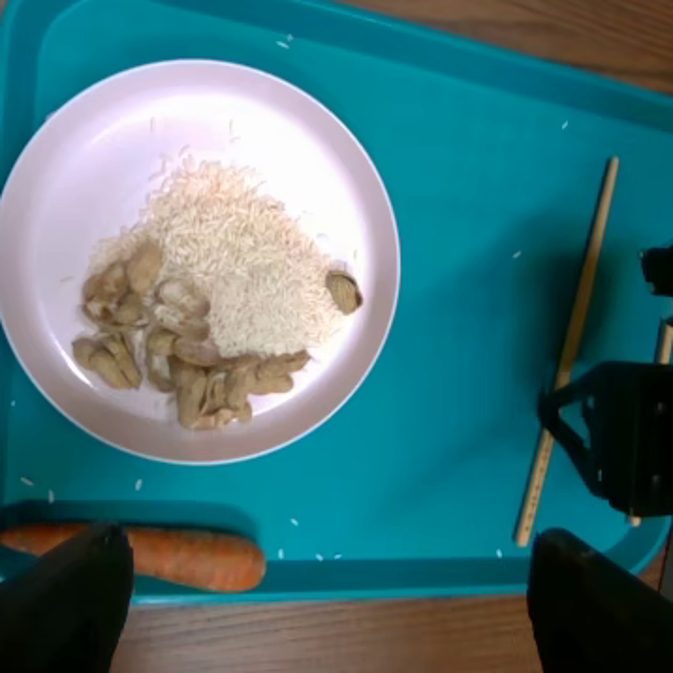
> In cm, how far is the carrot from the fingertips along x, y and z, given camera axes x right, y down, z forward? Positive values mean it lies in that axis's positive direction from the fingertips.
(-5.9, 7.8, 20.7)
